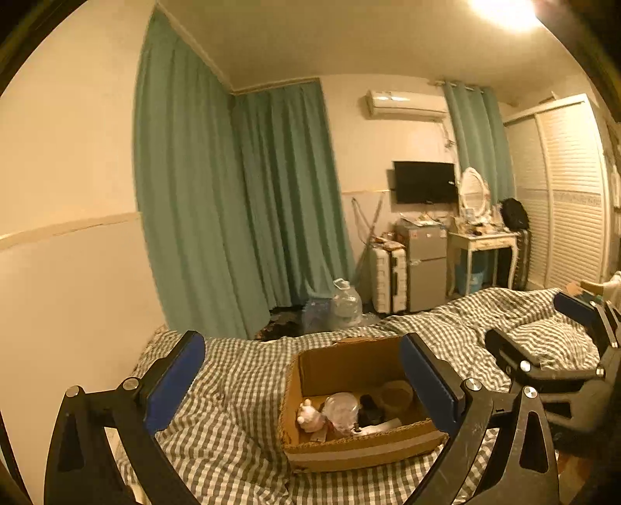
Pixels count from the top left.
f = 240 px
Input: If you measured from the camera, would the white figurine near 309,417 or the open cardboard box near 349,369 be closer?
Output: white figurine
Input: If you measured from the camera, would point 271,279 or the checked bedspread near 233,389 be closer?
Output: checked bedspread near 233,389
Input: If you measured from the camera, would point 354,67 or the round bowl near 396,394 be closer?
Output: round bowl near 396,394
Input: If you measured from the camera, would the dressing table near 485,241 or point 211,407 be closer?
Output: point 211,407
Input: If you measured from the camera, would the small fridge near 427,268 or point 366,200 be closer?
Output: small fridge near 427,268
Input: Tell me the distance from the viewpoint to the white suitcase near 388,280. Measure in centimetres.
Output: 198.9
